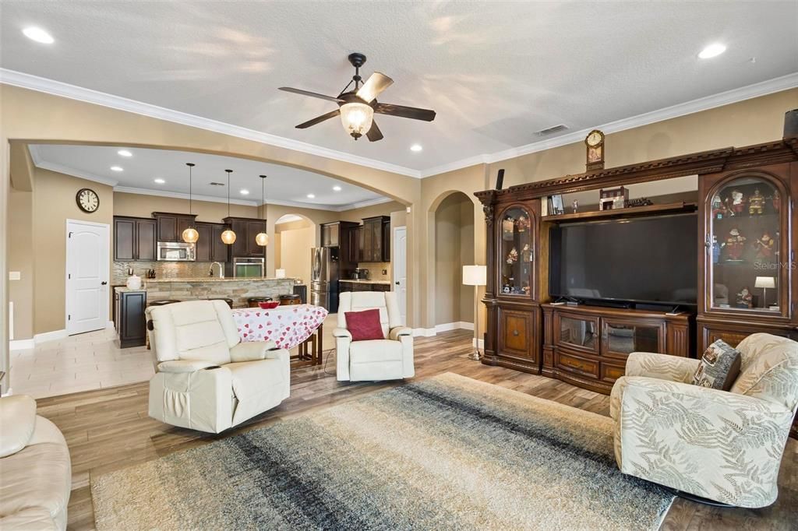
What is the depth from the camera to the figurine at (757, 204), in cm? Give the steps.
Opposite edges: (757, 189), (756, 215)
True size parallel to the image plane ≈ 21.5 cm
Size in the image = √((757 − 756)² + (215 − 189)²) = 26 px
Focal length ≈ 380 px
Depth = focal length × true size ÷ size in the image = 380 × 21.5 ÷ 26 = 314.2 cm
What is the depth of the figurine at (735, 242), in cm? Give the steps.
Opposite edges: (734, 227), (733, 261)
True size parallel to the image plane ≈ 29.3 cm
Size in the image = √((734 − 733)² + (261 − 227)²) = 34 px
Depth = focal length × true size ÷ size in the image = 380 × 29.3 ÷ 34 = 327.5 cm
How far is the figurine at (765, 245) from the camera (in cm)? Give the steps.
Opposite edges: (766, 232), (766, 258)
True size parallel to the image plane ≈ 21.4 cm
Size in the image = 258 − 232 = 26 px
Depth = focal length × true size ÷ size in the image = 380 × 21.4 ÷ 26 = 312.8 cm
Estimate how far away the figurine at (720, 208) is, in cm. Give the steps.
Opposite edges: (719, 195), (718, 219)
True size parallel to the image plane ≈ 21.7 cm
Size in the image = √((719 − 718)² + (219 − 195)²) = 24 px
Depth = focal length × true size ÷ size in the image = 380 × 21.7 ÷ 24 = 343.6 cm
